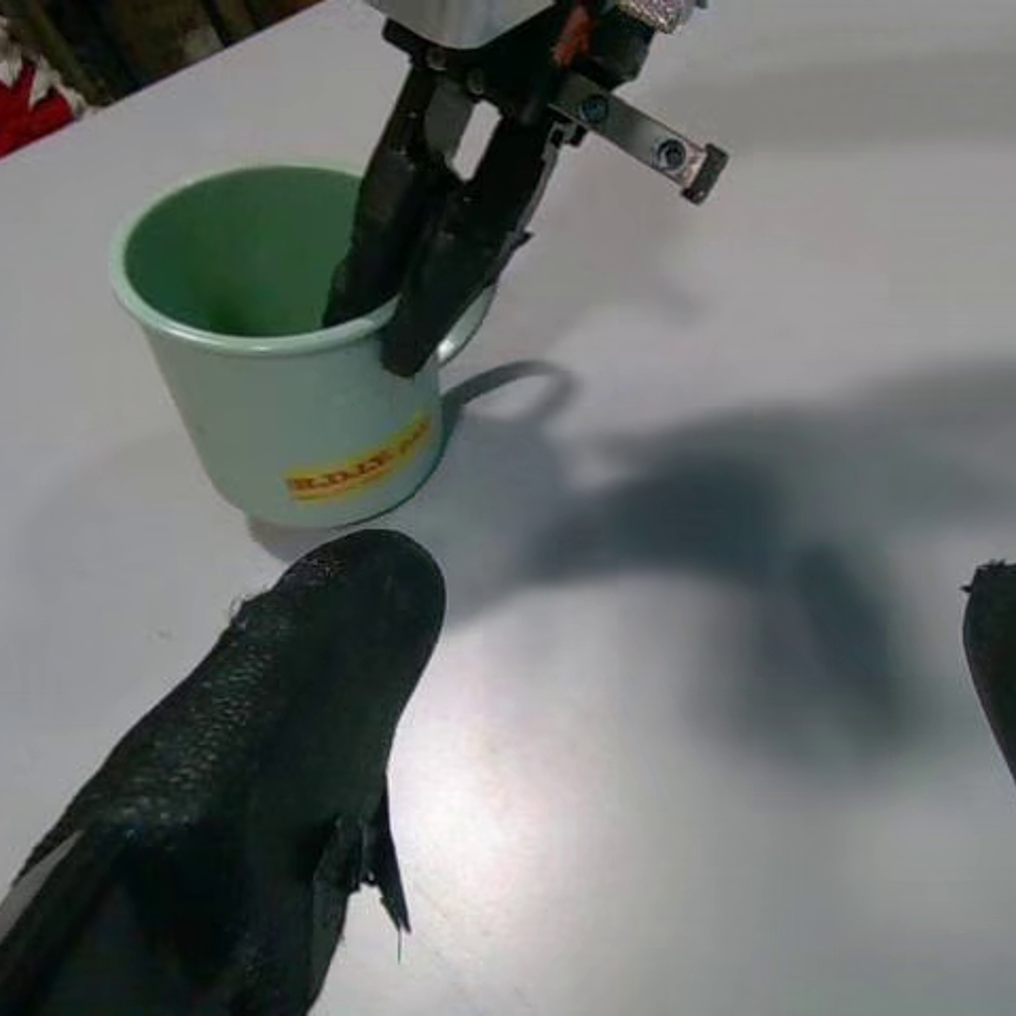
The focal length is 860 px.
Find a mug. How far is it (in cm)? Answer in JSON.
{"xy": [278, 358], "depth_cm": 20.7}
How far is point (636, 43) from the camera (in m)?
0.187
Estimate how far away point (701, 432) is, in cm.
28.9
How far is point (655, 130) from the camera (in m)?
0.189
